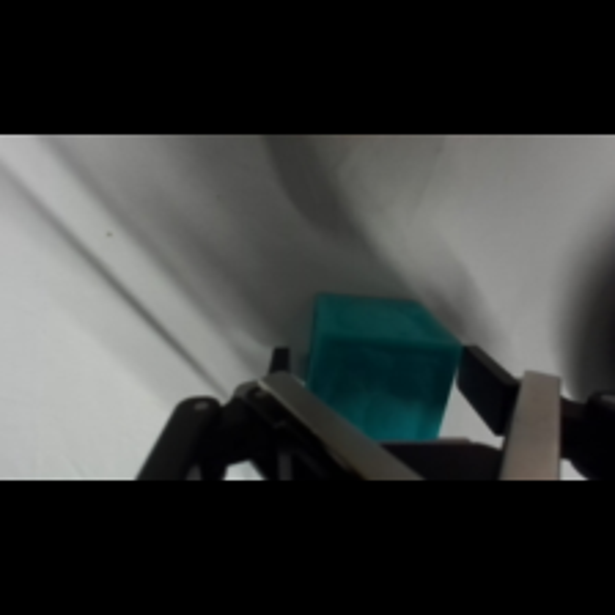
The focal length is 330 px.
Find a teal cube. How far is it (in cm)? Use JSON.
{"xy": [388, 369], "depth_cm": 12.9}
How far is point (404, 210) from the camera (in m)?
0.156
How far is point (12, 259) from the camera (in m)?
0.163
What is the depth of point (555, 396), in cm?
10.0
